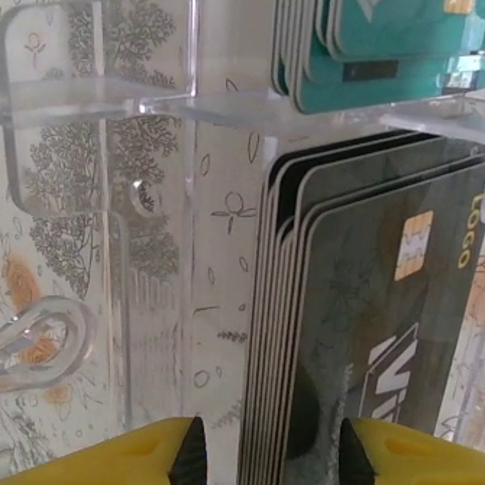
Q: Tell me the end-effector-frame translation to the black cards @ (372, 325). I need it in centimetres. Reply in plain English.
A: The arm brings its fingertips to the black cards @ (372, 325) by translating the gripper 1.6 cm to the right, 1.9 cm up and 0.7 cm forward.
